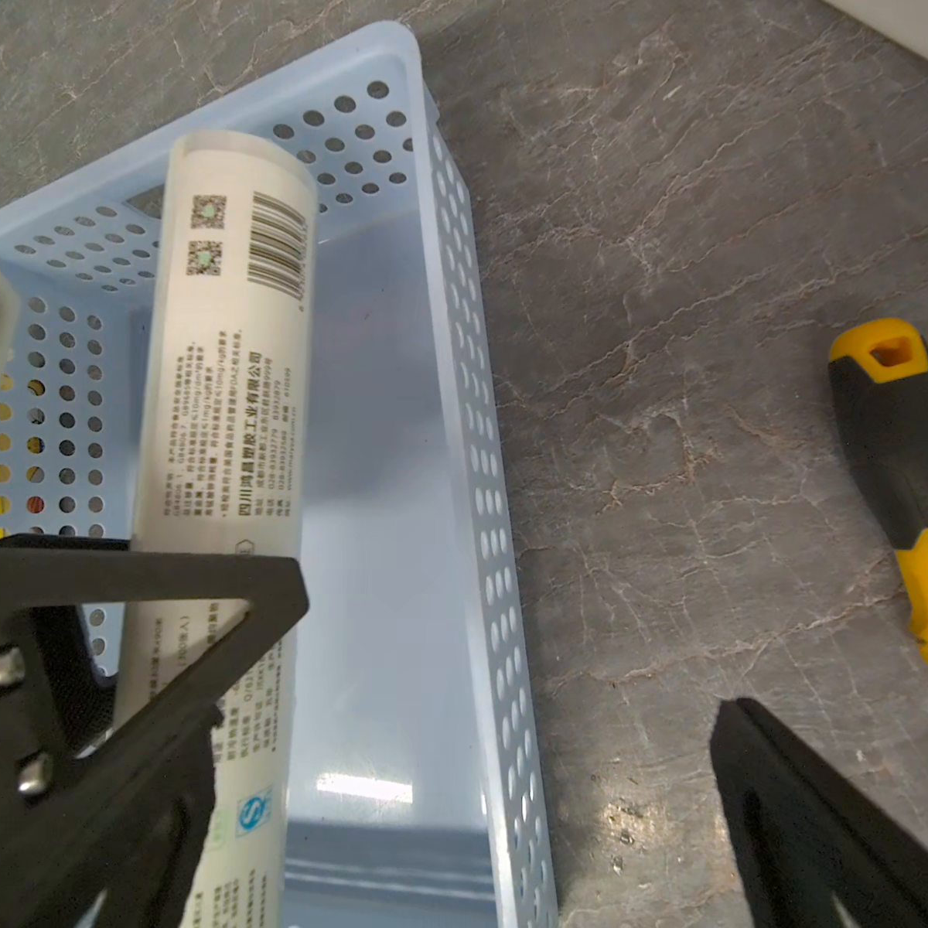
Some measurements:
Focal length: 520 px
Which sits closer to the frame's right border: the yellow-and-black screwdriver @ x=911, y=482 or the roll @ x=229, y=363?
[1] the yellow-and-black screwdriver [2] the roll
[1] the yellow-and-black screwdriver
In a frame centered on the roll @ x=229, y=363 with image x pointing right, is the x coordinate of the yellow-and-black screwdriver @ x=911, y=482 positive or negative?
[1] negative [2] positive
[2] positive
